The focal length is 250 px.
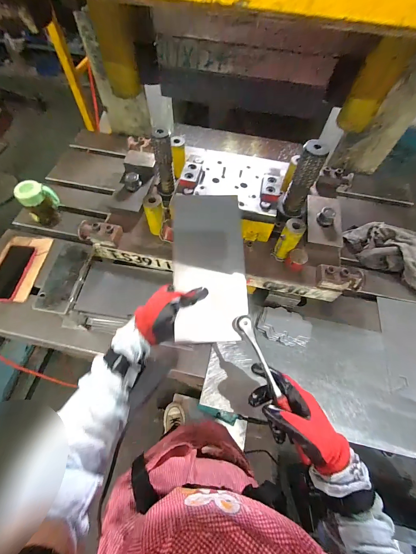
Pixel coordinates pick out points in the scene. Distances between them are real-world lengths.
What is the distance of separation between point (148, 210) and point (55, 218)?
401mm

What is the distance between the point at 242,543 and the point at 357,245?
74.9cm

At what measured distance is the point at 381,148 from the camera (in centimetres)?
83.7

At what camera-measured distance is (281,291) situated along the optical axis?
23.04 inches

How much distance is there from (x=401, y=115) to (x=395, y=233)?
0.357 m

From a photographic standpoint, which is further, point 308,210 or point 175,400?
point 175,400

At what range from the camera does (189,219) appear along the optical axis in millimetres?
421

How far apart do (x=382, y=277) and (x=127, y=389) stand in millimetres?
773

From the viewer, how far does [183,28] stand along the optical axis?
11.51 inches

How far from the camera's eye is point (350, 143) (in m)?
0.856

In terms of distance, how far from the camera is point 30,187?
0.665 metres

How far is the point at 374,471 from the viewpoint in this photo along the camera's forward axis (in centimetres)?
144.5

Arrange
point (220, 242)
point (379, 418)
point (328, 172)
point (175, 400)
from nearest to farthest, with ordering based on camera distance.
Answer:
point (220, 242), point (379, 418), point (328, 172), point (175, 400)

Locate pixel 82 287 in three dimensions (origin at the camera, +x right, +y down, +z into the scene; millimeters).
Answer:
(-277, 23, 548)

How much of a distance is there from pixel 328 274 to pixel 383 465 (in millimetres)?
1611

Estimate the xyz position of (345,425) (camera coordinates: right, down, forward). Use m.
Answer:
(0.298, 0.322, 0.538)

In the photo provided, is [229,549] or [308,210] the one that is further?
[308,210]

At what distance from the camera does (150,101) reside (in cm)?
100.7

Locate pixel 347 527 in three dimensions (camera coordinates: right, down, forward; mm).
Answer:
(174, 315, 311)

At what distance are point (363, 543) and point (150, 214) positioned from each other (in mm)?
603

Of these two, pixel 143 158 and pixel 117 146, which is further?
pixel 117 146

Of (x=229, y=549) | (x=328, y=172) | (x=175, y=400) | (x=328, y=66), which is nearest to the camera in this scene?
(x=229, y=549)

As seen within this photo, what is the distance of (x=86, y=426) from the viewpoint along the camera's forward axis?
0.305 meters
